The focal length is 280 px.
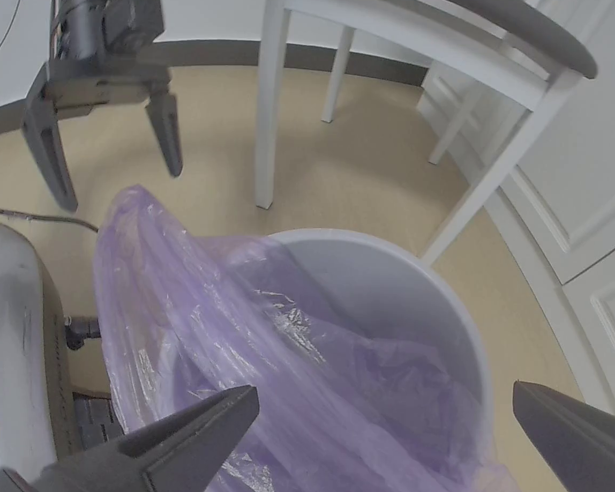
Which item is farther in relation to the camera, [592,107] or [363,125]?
[363,125]

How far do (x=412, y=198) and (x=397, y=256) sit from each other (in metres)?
0.45

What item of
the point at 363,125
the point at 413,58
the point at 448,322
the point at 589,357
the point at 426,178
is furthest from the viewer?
the point at 413,58

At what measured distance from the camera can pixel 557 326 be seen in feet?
1.39

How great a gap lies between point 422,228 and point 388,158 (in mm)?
236

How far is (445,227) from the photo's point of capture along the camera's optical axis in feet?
1.36

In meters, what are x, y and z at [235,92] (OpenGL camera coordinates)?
(-0.236, 0.461, -0.802)

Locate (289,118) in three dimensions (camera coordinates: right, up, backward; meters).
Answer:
(-0.062, 0.351, -0.747)

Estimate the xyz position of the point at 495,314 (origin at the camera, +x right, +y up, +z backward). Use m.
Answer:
(0.370, -0.141, -0.459)

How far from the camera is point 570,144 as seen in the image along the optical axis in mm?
362

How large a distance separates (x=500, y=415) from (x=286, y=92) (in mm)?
1003

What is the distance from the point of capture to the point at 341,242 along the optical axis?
0.744ft

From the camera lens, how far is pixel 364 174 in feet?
2.12

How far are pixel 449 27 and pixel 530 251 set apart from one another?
525 mm

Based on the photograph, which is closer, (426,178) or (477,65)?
(477,65)

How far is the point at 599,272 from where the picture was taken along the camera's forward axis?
32.5 centimetres

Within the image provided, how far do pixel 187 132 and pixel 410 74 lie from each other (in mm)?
887

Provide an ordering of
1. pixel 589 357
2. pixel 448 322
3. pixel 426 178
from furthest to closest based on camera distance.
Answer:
pixel 426 178
pixel 589 357
pixel 448 322

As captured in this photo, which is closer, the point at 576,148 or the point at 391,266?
the point at 391,266

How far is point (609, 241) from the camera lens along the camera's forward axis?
30.2cm

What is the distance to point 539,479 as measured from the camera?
27.0 centimetres

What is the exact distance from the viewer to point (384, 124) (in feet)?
2.62

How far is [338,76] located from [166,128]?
567 mm
